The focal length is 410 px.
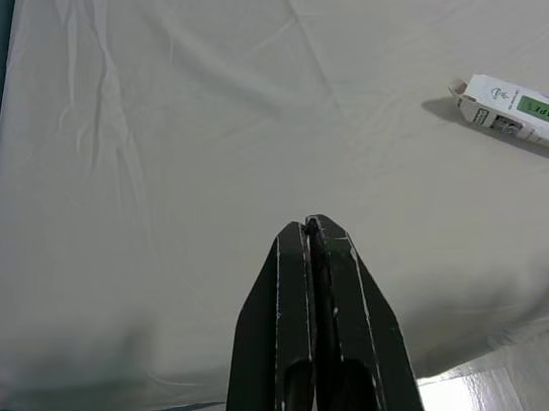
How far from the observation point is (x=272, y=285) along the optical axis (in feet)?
0.268

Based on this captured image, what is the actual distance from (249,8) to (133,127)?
0.715 ft

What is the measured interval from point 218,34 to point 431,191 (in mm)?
326

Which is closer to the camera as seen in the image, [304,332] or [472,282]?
[304,332]

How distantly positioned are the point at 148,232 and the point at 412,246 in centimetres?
25.4

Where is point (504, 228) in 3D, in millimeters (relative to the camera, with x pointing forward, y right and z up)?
(359, 201, -20)

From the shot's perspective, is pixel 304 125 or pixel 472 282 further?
pixel 304 125

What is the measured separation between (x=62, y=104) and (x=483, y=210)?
486mm

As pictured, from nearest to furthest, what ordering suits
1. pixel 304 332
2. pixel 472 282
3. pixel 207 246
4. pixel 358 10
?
pixel 304 332, pixel 472 282, pixel 207 246, pixel 358 10

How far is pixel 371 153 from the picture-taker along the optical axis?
408 millimetres

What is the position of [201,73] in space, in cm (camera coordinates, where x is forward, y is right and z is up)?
(49.4, -8.7, 16.0)

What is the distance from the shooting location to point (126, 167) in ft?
1.487

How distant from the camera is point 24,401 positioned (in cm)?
39.9

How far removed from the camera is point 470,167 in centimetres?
38.3

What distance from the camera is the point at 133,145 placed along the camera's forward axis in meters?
0.464

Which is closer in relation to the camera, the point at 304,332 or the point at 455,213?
the point at 304,332

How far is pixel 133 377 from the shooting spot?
0.377 metres

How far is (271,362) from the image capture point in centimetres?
6.8

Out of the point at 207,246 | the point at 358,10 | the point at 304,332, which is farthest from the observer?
the point at 358,10

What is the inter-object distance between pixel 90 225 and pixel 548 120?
44.8 cm

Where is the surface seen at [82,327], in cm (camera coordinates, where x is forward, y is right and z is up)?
(39.2, -17.9, -11.4)

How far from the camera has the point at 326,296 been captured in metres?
0.077

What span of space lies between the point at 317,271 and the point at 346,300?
0.042 ft
